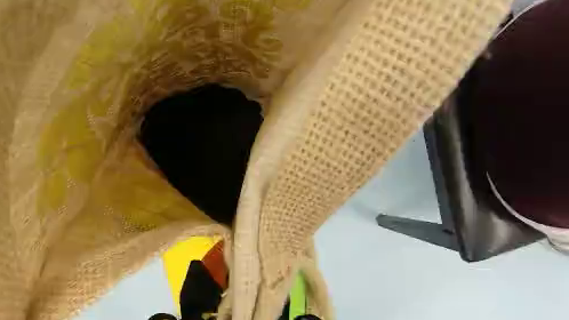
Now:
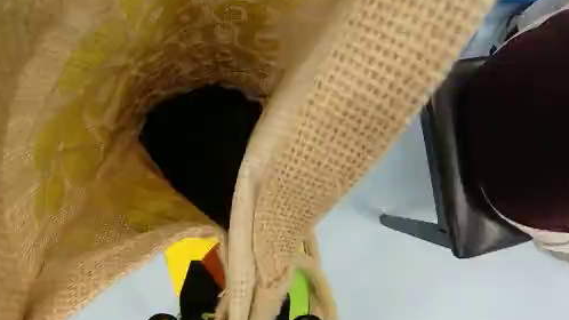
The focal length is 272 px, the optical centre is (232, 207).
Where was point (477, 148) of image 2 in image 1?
[485, 140]
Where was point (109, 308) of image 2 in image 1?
out of view
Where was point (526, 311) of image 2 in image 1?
[532, 311]
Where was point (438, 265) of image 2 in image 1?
[441, 267]
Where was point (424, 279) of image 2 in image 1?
[426, 282]
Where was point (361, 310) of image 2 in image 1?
[362, 317]
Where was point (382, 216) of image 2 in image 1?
[379, 217]
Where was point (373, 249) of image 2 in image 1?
[371, 253]
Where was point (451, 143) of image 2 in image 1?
[456, 136]
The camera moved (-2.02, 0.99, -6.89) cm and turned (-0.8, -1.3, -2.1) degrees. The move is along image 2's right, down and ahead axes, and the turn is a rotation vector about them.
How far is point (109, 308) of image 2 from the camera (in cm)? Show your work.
In image 1: out of view, so can't triangulate
Depth by eye ≈ 120.2 cm
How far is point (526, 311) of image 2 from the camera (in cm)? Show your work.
In image 1: (532, 311)
Lens distortion: too large to triangulate
Depth by eye ≈ 102.3 cm
